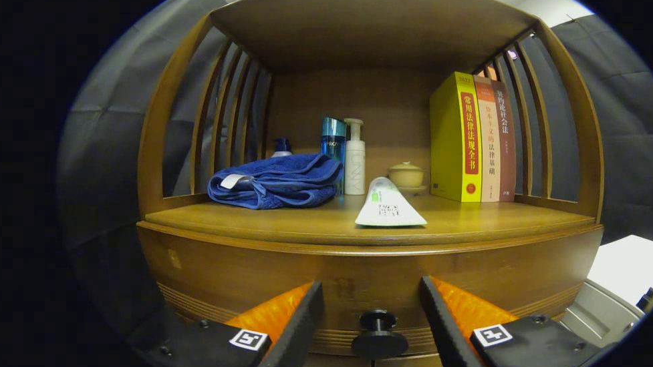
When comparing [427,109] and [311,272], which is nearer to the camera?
[311,272]

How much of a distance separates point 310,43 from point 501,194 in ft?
1.81

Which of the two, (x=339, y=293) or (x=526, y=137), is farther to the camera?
(x=526, y=137)

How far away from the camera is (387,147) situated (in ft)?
1.72

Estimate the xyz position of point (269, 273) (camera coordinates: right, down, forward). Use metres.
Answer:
(-0.049, 0.081, 0.154)

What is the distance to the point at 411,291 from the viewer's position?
0.13 metres

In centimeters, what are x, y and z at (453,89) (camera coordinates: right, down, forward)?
(24.4, -22.6, 34.1)

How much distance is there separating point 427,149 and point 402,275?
45.5cm

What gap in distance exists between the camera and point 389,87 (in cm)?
51.4

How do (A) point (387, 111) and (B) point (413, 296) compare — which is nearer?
(B) point (413, 296)

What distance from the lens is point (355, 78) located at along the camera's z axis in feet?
1.75

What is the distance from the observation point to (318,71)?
0.54 meters

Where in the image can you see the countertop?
(473,221)

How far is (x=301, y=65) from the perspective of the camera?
1.627ft

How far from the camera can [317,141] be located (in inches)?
22.34

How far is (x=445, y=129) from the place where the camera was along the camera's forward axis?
15.79 inches

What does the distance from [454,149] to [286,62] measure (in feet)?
1.56

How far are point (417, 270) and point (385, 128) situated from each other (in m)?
0.47
